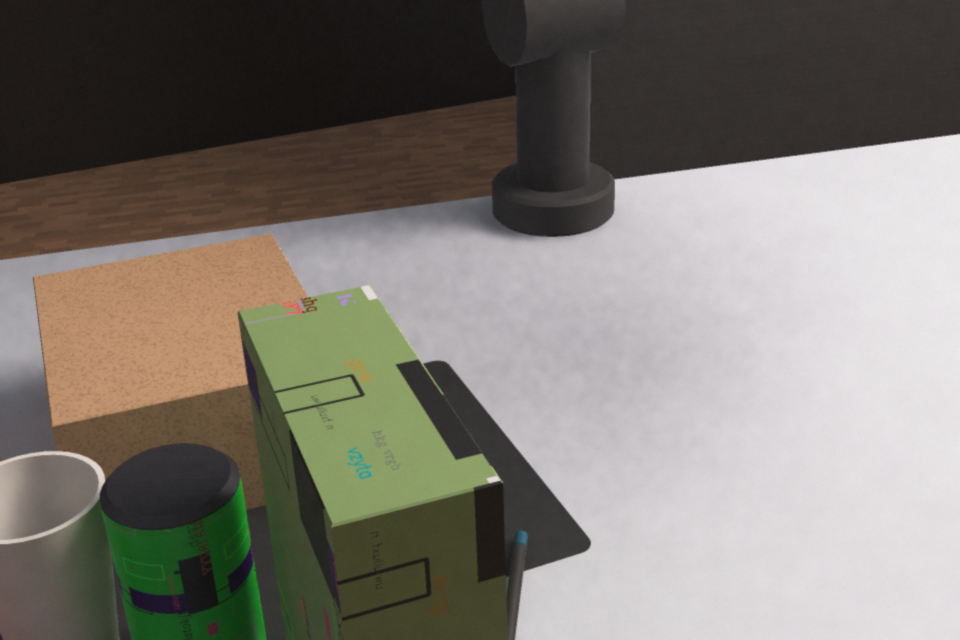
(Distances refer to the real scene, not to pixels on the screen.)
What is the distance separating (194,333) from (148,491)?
0.211 meters

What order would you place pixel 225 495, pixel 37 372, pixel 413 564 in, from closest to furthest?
pixel 413 564
pixel 225 495
pixel 37 372

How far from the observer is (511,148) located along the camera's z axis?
116.40 inches

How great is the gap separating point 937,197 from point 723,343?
36.2cm

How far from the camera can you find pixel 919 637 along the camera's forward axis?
0.631m

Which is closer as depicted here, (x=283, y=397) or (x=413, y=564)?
(x=413, y=564)

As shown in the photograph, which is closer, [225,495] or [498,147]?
[225,495]

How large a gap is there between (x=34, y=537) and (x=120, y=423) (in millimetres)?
132

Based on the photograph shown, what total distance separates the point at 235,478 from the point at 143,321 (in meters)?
0.238

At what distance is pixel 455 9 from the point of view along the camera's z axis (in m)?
3.129

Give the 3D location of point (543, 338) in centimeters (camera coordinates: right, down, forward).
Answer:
(4.9, 1.4, 92.2)

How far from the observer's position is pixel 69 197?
9.093 ft

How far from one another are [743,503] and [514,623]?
0.179 meters

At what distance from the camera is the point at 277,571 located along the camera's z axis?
0.589m

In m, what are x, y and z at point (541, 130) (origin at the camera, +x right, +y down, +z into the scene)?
(0.054, -0.168, 1.057)

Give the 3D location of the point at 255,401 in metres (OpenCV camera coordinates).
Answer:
(-0.099, 0.036, 0.529)

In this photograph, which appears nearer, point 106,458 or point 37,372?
point 106,458

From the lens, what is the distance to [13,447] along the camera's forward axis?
2.673ft

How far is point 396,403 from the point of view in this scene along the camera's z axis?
1.493 feet

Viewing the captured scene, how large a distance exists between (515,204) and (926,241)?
0.363m

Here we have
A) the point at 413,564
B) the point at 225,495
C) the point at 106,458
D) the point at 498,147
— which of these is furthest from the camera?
the point at 498,147

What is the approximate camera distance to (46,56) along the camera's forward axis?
277.4 cm

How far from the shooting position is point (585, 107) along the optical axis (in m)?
1.060
